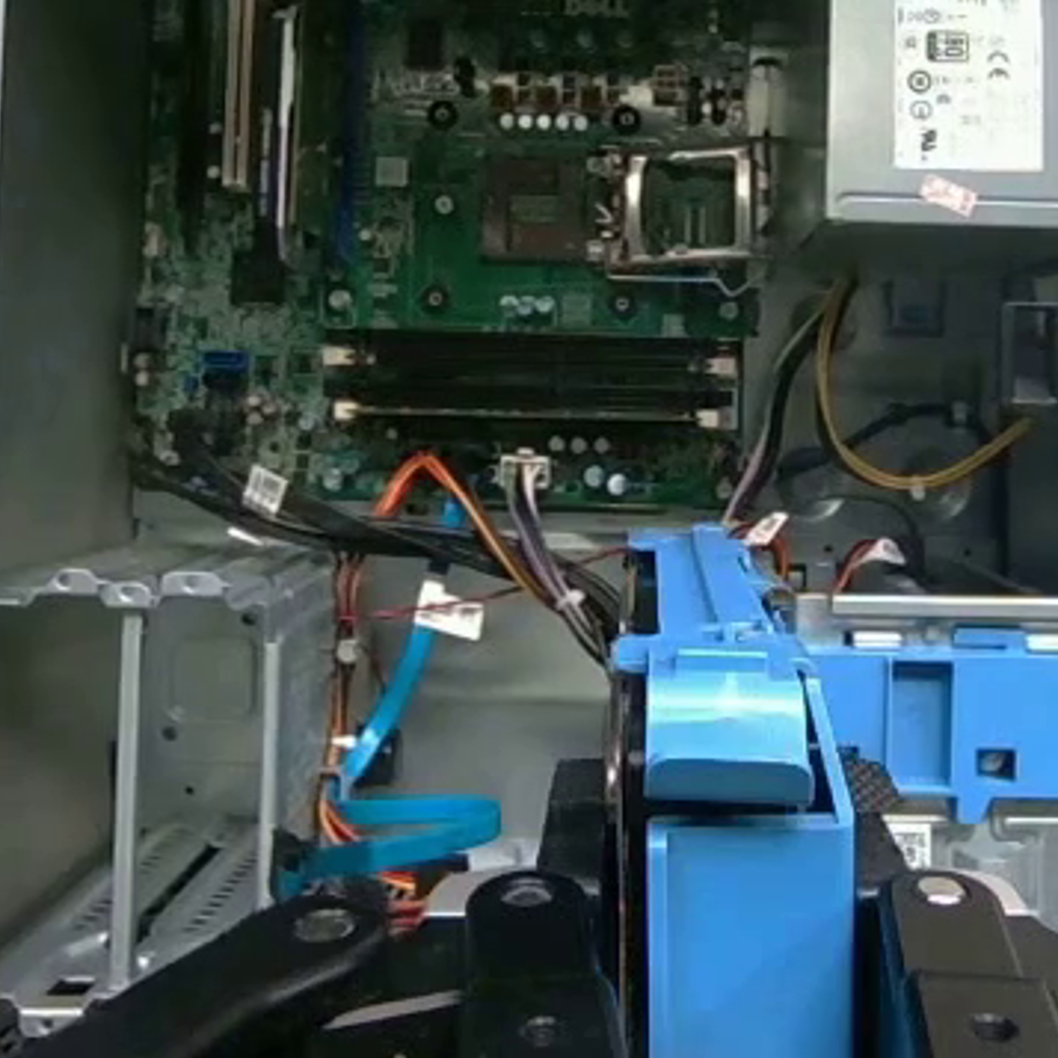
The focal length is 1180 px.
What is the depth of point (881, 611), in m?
0.321
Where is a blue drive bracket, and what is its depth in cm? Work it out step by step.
Pixel: (976, 721)
Endpoints: (952, 639), (974, 821)
Size in pixels = sqrt((974 - 952)^2 + (821 - 639)^2) = 183 px
True size ≈ 4.9 cm
Distance from the camera = focal length * true size / size in pixels = 1180 * 4.9 / 183 = 31.6 cm
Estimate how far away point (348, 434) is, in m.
0.465
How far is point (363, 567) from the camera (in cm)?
42.3
